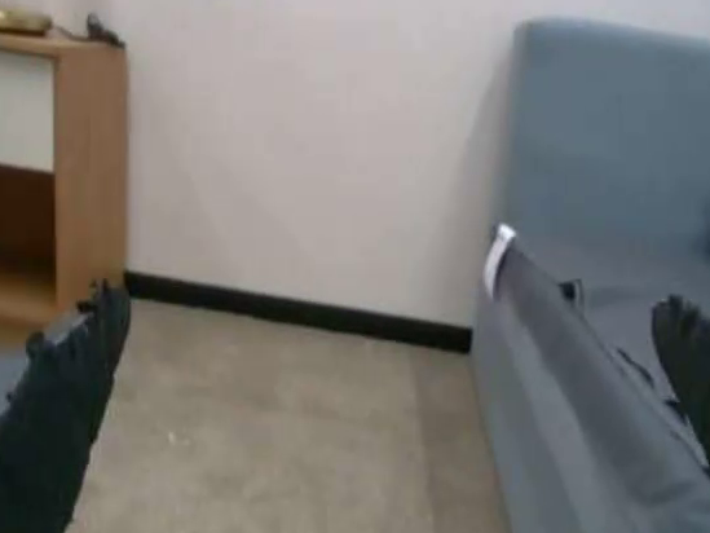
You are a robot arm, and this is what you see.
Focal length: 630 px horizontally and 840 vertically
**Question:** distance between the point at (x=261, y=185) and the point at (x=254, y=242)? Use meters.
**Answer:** approx. 0.101m

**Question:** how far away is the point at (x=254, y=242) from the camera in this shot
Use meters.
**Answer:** approx. 1.456m

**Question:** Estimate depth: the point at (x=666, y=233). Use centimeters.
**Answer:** approx. 122.5cm

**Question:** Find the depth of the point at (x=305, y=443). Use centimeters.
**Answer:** approx. 106.8cm

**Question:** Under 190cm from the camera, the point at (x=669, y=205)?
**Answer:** yes

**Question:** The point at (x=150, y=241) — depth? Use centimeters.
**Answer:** approx. 146.0cm

